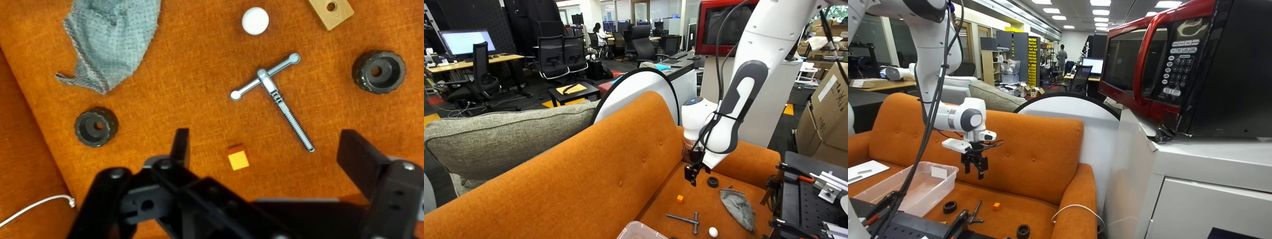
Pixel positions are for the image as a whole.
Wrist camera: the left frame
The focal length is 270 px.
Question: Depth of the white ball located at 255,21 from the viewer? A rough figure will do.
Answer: Along the camera's viewing axis, the white ball located at 255,21 is 14 inches out.

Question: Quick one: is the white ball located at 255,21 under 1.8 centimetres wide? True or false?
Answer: false

